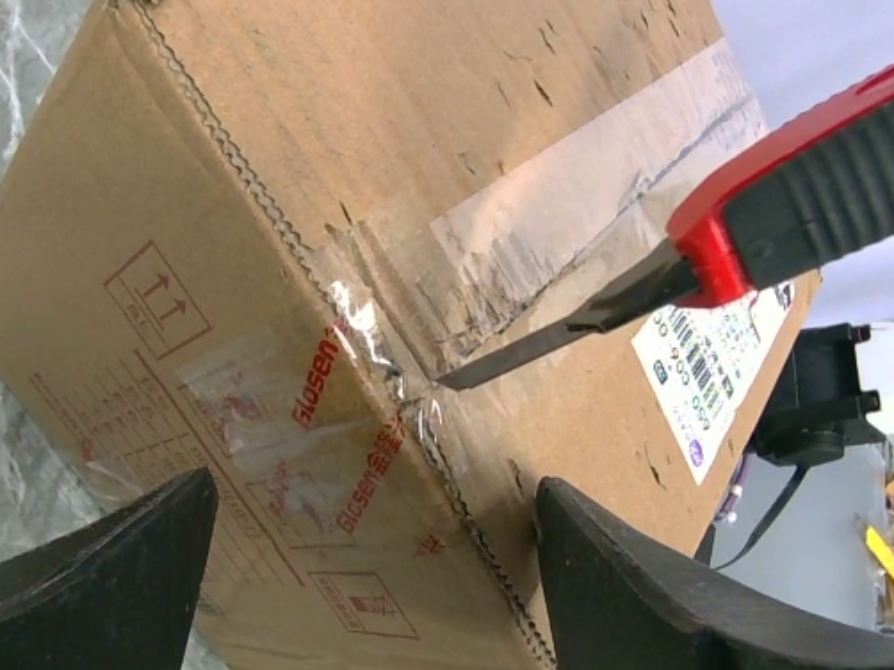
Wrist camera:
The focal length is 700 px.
To push the white printed shipping label near [704, 357] away from the gripper, which side of it should your hand go on, right or left, as seen from the camera?
1. left
2. right
1. left
In a depth map coloured red for near and blue for far, would the black-and-red-handled cutter near [873, 163] be redder than the white printed shipping label near [704, 357]?
1. no
2. yes
2. yes
